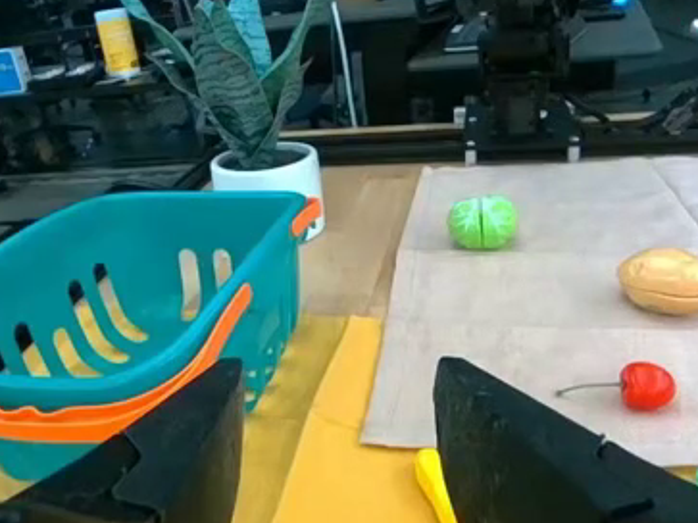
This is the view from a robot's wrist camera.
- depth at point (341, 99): 107.2 centimeters
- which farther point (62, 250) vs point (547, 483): point (62, 250)
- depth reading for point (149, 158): 364.4 centimeters
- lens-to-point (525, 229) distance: 54.2 centimeters
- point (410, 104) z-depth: 103.3 centimeters
